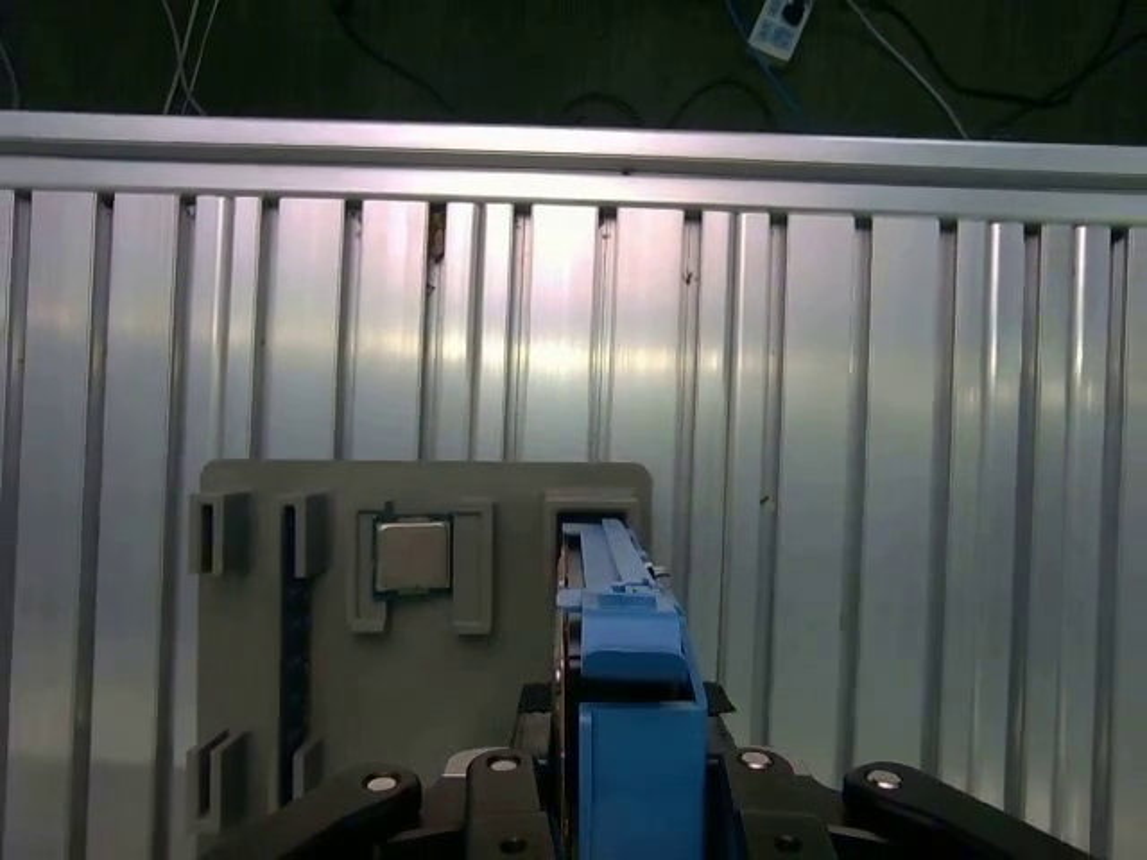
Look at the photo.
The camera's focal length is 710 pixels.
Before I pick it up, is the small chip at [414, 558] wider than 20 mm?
yes
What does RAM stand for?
Random access memory.
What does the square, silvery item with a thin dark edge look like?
A computer processor chip.
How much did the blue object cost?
Can't tell from the photo.
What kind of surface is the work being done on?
A grooved, silvery metal surface.
